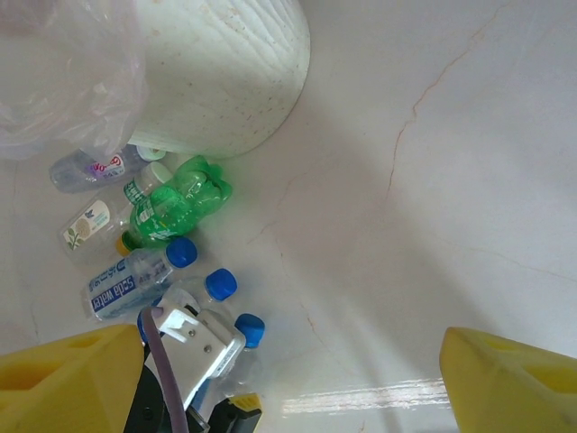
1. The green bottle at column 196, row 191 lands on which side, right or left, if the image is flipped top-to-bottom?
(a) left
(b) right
a
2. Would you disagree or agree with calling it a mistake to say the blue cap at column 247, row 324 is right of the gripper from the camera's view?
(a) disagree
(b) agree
b
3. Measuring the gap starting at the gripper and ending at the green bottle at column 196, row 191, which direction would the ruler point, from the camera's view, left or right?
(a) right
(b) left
b
